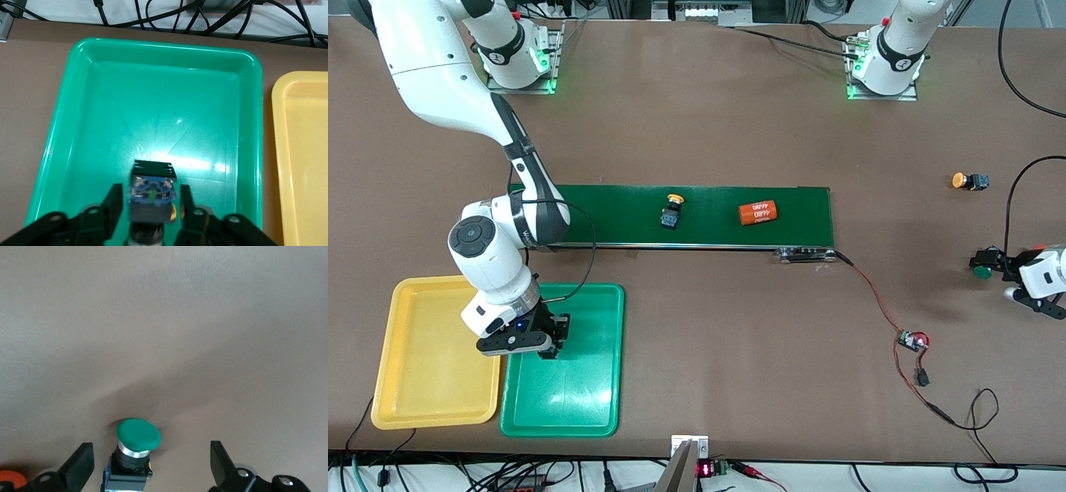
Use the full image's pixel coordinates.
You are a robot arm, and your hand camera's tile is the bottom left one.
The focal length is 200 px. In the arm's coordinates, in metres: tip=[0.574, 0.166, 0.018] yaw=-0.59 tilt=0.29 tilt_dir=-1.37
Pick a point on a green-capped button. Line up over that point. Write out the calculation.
Green-capped button: at (137, 435)
Spot straight below the gripper: (153, 446)
Gap right in the picture ≈ -0.013 m
Gap up in the picture ≈ 0.008 m
Picture right, in the arm's axes = (cos(yaw), sin(yaw)) = (cos(-0.59), sin(-0.59)) = (0.831, -0.556)
Picture up, in the arm's axes = (-sin(yaw), cos(yaw)) = (0.556, 0.831)
Move = gap right × picture right + gap up × picture up = -0.013 × (0.831, -0.556) + 0.008 × (0.556, 0.831) = (-0.006, 0.014) m
Goal = tip + move = (0.574, 0.166) + (-0.006, 0.014) = (0.568, 0.180) m
Length of the move = √((-0.006)² + 0.014²) = 0.015 m
Lined up to begin with (within 0.02 m)? 0.015 < 0.02, so yes
